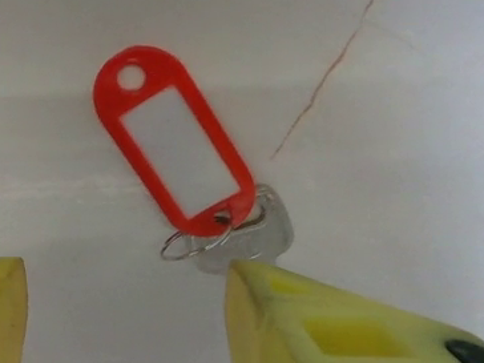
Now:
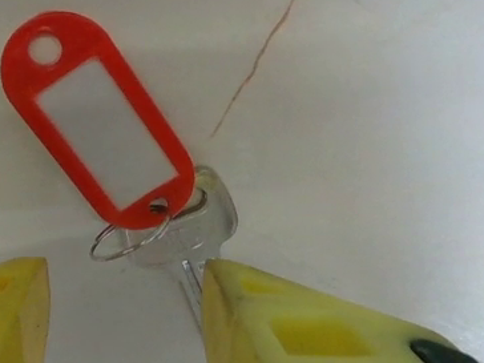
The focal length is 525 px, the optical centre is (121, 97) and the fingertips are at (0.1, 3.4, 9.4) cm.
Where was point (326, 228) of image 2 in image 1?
[378, 247]
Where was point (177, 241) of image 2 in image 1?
[237, 249]
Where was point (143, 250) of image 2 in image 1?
[205, 255]
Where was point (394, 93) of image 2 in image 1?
[444, 127]
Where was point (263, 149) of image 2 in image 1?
[319, 172]
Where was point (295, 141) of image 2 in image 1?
[349, 166]
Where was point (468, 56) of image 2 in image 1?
out of view
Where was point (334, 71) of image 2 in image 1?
[387, 104]
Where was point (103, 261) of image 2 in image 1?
[170, 261]
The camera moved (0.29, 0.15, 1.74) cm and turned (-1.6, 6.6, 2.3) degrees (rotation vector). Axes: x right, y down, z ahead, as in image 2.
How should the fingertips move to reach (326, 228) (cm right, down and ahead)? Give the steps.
Same point in image 1: (378, 247)
Lens distortion: small, but there's too little parallax to triangulate reliably
Estimated depth ≈ 11.7 cm
Right of the camera = (x - centre x) * depth / focal length = (326 - 121) * 11.7 / 525 = 4.6 cm
Down from the camera = (y - centre y) * depth / focal length = (228 - 97) * 11.7 / 525 = 2.9 cm
Offset = (right, down, depth) - fingertips = (4.6, 2.9, 11.7) - (0.1, 3.4, 9.4) = (4.5, -0.5, 2.3) cm
Between the fingers? no
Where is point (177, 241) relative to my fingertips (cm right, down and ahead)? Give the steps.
Same point in image 1: (237, 249)
Lens distortion: small
Without the rotation = (237, 249) rotated by (1.6, -6.6, -2.3) degrees = (180, 227)
Parallax in y = 227 - 241 = -14 px
Pixels from centre = 227 - 97 = 130 px
Depth = (focal length * move down - pixels from centre * move ahead) / parallax = (525 * 0.15 - 130 * 1.74) / (-14) = (78.75 - 226.2) / (-14) = -147.45 / (-14) = 10.5 cm
Right of the camera = (x - centre x) * depth / focal length = (177 - 121) * 10.5 / 525 = 1.1 cm
Down from the camera = (y - centre y) * depth / focal length = (241 - 97) * 10.5 / 525 = 2.9 cm
Offset = (right, down, depth) - fingertips = (1.1, 2.9, 10.5) - (0.1, 3.4, 9.4) = (1.0, -0.5, 1.1) cm
Between the fingers? maybe
